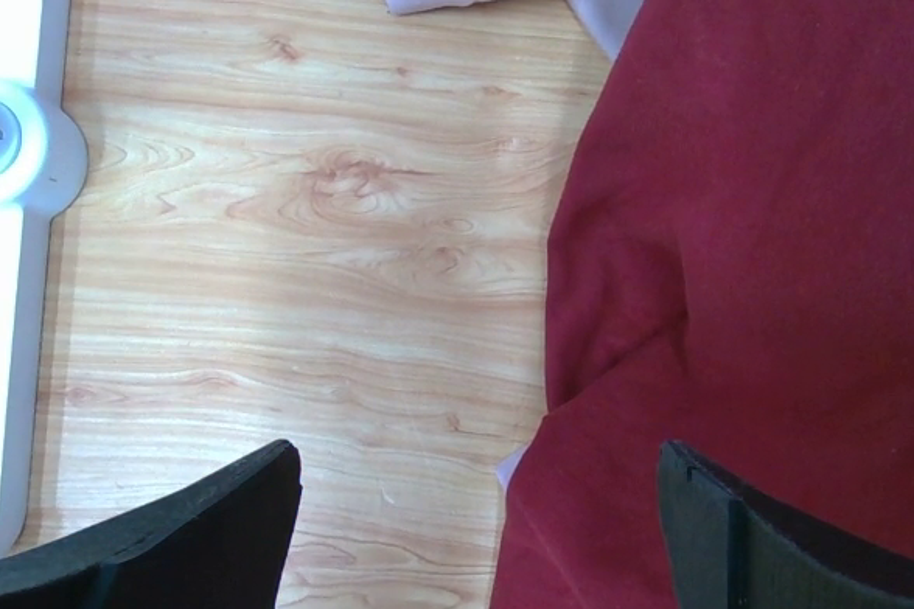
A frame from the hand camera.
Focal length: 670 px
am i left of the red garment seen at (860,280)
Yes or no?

Yes.

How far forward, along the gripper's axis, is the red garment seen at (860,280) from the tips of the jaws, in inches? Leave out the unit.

1.7

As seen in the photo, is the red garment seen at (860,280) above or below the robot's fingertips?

Above.

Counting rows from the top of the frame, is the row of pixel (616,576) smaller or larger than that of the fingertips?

Larger.

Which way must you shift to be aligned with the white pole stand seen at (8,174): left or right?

left

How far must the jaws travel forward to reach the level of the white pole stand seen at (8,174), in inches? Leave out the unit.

6.5

